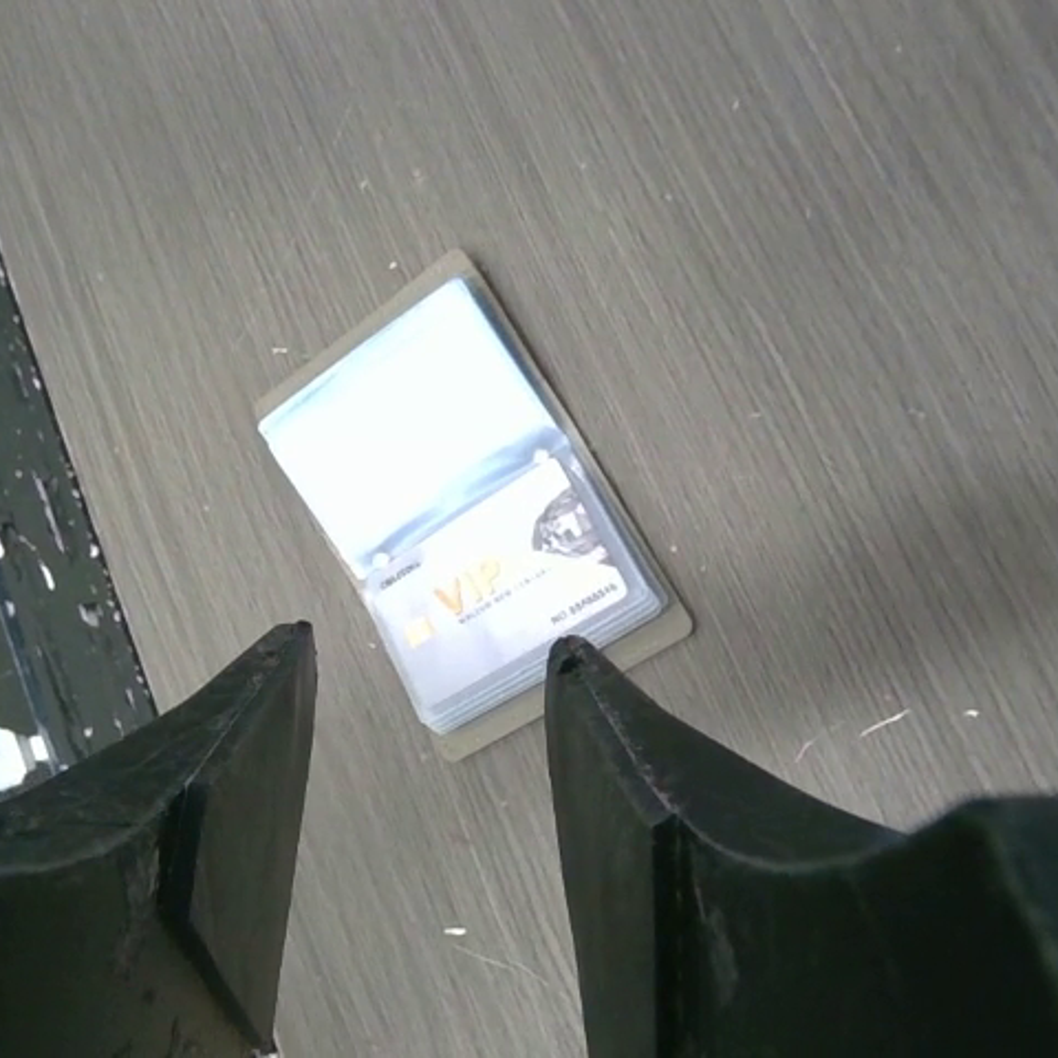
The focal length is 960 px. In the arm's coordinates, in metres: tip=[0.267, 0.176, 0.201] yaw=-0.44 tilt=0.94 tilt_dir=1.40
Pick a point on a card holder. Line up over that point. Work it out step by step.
Card holder: pixel (419, 435)
Where the gripper would land: (615, 607)
Error right in the image ~ -0.069 m
Error up in the image ~ 0.060 m
Image right, in the arm's axes = (cos(yaw), sin(yaw)) = (cos(-0.44), sin(-0.44)) = (0.905, -0.426)
Image up, in the arm's axes = (-sin(yaw), cos(yaw)) = (0.426, 0.905)
Move = error right * image right + error up * image up = -0.069 * (0.905, -0.426) + 0.060 * (0.426, 0.905) = (-0.037, 0.084) m
New position = tip + move = (0.267, 0.176) + (-0.037, 0.084) = (0.230, 0.260) m
Distance to move = sqrt((-0.037)**2 + 0.084**2) = 0.092 m
Lined up already (within 0.02 m)? 0.092 >= 0.02, so no
